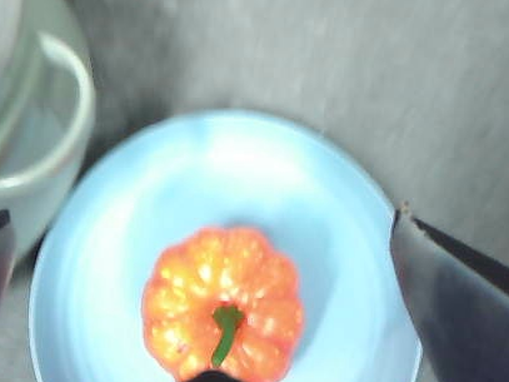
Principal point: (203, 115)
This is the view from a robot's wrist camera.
Express the orange pumpkin's location in a fingertip-centered frame whose axes match the camera (x right, y down, z forward). Units: inches.
0.3, 2.4, 4.9

